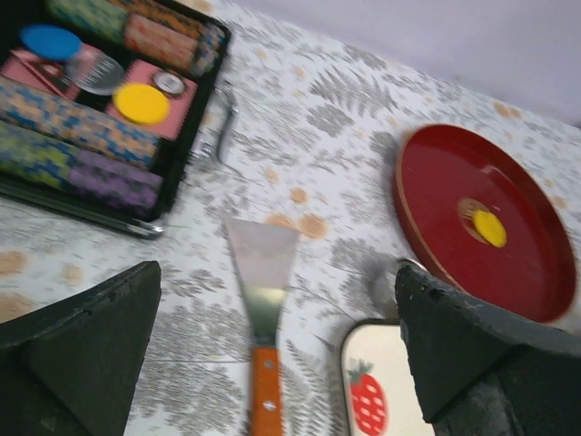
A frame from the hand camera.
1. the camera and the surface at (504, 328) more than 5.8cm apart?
Yes
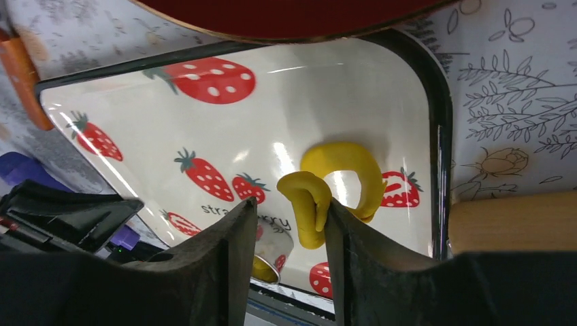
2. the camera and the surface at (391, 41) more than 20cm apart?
No
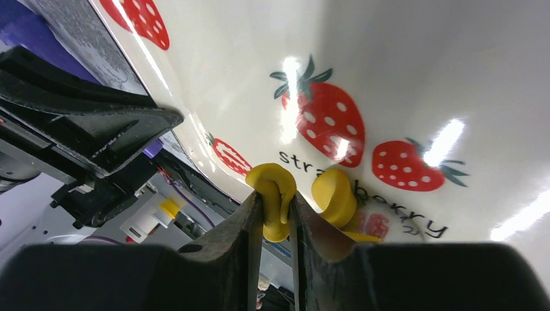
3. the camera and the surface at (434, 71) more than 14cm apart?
No
